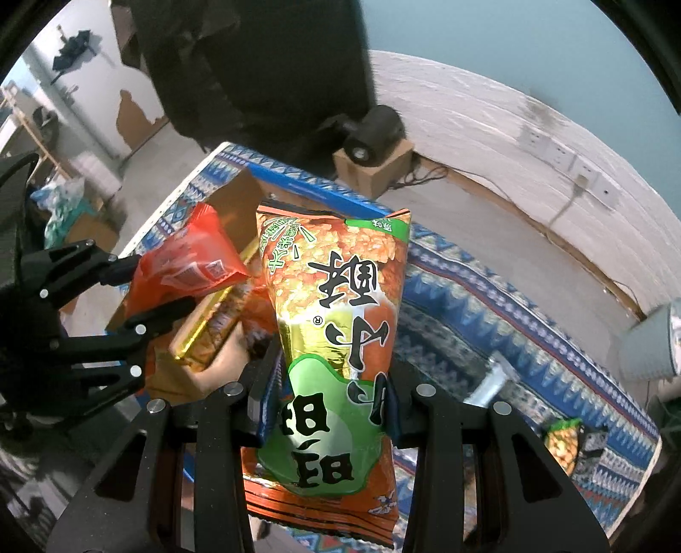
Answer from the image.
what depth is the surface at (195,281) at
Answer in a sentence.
That's 13.2 cm.
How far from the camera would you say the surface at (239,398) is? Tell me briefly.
7.2 cm or so.
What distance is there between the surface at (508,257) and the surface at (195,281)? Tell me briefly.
About 81.9 cm, straight-line.
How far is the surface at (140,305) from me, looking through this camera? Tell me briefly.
13.5 cm, roughly.
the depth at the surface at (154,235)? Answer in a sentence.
I'd estimate 46.8 cm.
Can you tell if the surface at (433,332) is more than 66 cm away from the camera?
No
